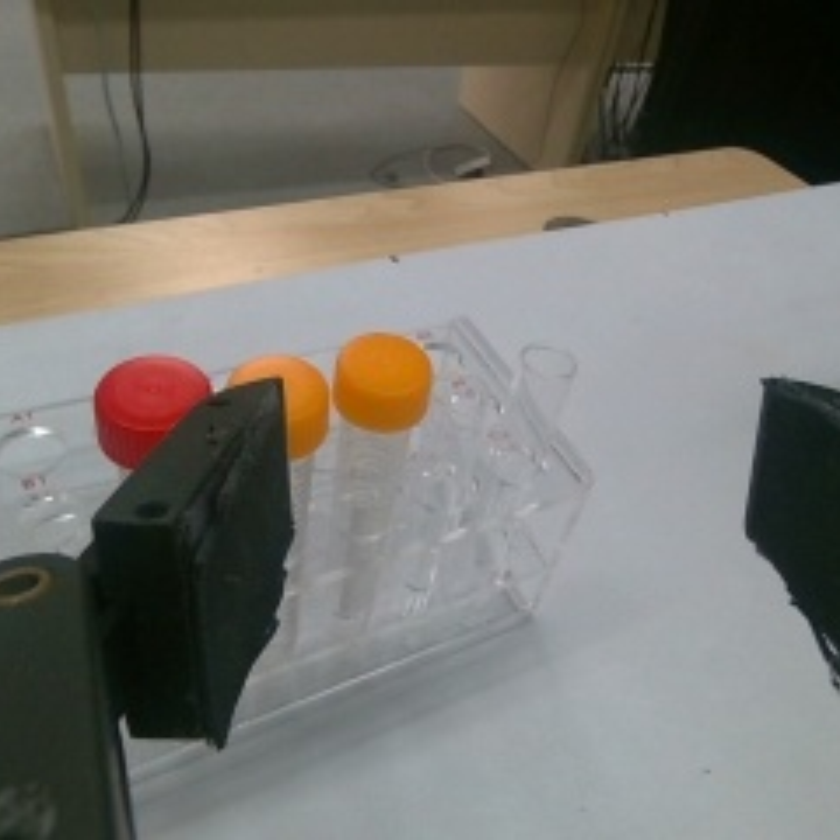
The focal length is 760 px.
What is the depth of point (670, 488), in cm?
32.1
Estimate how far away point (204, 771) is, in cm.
21.2
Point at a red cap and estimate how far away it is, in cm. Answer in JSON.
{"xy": [152, 390], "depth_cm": 13.6}
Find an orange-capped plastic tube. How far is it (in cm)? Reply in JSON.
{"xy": [386, 372], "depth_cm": 16.0}
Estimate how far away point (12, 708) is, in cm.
5.3
